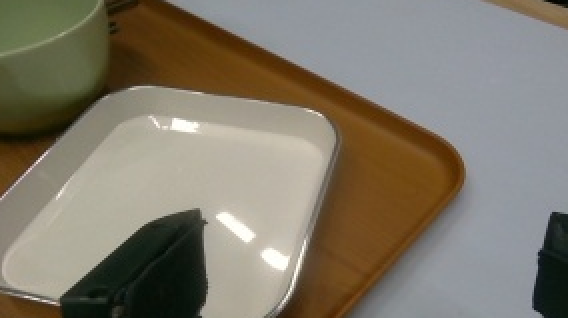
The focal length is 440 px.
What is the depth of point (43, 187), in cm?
23.2
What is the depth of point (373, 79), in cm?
32.3
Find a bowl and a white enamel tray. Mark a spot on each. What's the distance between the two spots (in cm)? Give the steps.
Bowl: at (9, 35), depth ≈ 29.2 cm
White enamel tray: at (167, 151), depth ≈ 26.0 cm
Gap across the image ≈ 14.6 cm
Depth gap = 29.2 - 26.0 = 3.2 cm
Straight-line distance = √(gap across the image² + depth gap²) = √(14.6² + 3.2²) = 14.9 cm
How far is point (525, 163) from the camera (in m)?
0.267
